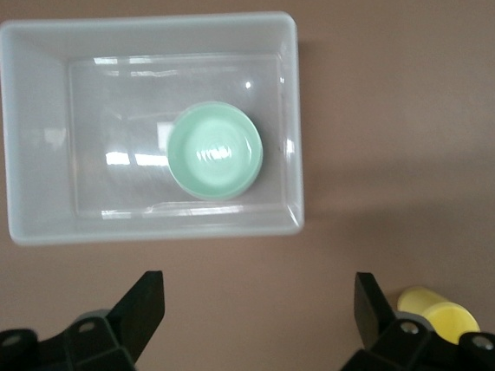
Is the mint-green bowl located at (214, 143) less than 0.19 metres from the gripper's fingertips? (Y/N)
N

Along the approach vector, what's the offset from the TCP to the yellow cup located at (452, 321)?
0.222 metres

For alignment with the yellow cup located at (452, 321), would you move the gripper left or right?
right

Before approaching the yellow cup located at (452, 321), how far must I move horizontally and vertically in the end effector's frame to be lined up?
right by 0.215 metres / down by 0.142 metres

